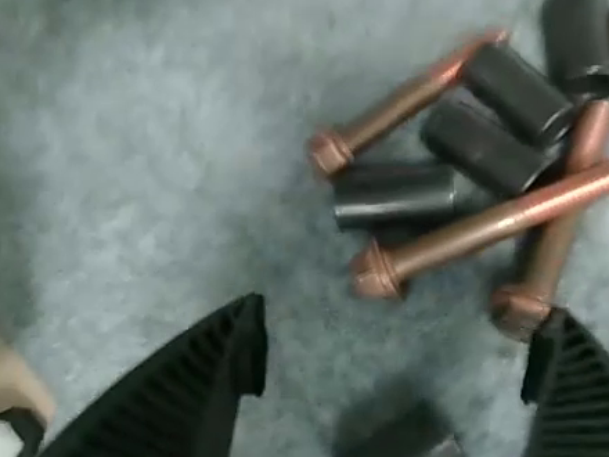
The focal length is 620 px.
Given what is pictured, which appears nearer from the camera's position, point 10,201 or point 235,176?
point 235,176

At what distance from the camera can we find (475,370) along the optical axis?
0.16 meters

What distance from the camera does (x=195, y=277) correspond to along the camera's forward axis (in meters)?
0.20

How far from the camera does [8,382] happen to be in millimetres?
196

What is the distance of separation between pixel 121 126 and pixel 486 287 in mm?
140

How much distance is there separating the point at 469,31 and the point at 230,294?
115 mm

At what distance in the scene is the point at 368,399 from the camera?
168 mm

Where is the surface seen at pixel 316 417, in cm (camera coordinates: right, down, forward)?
(0.3, 5.0, 17.0)

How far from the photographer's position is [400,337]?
0.17 metres

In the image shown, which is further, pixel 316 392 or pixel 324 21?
pixel 324 21

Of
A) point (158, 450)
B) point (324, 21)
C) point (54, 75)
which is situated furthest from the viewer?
point (54, 75)

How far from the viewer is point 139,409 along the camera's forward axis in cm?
9.4

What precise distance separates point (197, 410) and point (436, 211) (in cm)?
9.8

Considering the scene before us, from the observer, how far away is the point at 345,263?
0.18 m

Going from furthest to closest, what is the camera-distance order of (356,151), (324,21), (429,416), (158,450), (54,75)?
(54,75)
(324,21)
(356,151)
(429,416)
(158,450)

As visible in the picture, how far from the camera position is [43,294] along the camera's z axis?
8.17 inches

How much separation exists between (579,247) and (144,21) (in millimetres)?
179

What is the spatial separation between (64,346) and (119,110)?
8.7 centimetres

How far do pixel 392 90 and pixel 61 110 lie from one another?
127 millimetres

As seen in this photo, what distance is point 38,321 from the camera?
20.4 cm

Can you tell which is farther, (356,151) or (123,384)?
(356,151)

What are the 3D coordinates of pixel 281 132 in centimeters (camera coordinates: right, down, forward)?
(-0.8, -3.2, 20.6)

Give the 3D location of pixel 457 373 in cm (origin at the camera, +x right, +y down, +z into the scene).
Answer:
(4.0, 3.7, 16.4)
